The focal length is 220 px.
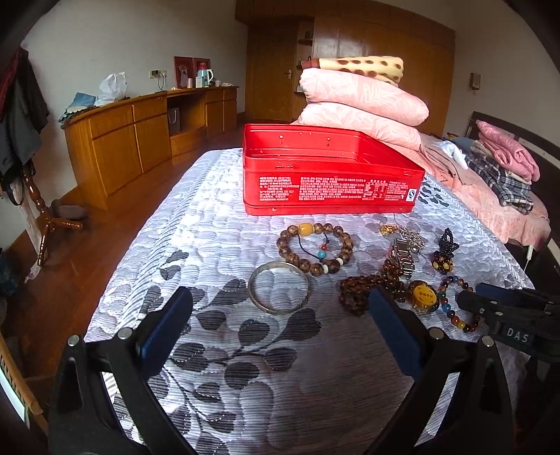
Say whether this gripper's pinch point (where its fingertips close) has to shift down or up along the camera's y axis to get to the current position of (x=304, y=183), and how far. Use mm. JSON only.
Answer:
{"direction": "up", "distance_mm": 85}

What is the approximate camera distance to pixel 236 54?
108.49 inches

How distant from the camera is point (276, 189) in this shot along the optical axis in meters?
0.229

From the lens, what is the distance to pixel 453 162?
0.732 m

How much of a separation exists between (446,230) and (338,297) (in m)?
0.178

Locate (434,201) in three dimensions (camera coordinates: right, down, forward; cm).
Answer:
(28.6, -5.3, 32.7)

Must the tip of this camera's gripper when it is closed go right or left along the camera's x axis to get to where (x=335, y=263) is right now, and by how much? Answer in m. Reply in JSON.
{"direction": "right", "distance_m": 0.047}

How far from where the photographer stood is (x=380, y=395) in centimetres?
9.6

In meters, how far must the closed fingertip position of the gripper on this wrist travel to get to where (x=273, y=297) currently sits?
0.035

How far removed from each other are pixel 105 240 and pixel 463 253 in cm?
140.3

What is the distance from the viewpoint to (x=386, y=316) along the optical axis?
8.5cm

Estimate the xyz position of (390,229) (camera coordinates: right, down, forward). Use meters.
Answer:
(0.130, 0.000, 0.235)

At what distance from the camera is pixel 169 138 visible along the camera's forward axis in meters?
1.549

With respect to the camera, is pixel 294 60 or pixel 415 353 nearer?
pixel 415 353

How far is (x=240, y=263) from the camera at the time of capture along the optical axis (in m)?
0.184

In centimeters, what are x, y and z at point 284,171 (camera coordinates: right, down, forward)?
(0.3, -6.1, 21.7)

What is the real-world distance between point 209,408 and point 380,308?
111 millimetres

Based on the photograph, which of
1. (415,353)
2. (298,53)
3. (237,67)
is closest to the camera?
(415,353)

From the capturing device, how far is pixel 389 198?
10.16 inches

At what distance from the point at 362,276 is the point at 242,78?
4.255 meters

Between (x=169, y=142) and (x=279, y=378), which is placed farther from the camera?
(x=169, y=142)

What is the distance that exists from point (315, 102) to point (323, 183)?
0.929 metres

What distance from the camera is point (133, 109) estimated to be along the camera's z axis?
1.074m

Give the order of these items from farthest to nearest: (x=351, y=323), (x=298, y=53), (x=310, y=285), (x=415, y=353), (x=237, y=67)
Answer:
(x=237, y=67) → (x=298, y=53) → (x=310, y=285) → (x=351, y=323) → (x=415, y=353)

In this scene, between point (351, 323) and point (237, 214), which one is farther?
point (237, 214)

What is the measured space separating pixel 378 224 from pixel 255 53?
431.8 centimetres

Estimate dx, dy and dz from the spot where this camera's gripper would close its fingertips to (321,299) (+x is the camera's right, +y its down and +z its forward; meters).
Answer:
(0.032, 0.020, 0.030)
